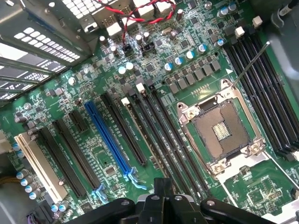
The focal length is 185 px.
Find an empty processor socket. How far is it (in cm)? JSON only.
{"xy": [223, 132], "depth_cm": 21.2}
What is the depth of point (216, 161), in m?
0.210
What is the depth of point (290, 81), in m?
0.203
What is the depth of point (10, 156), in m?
0.212
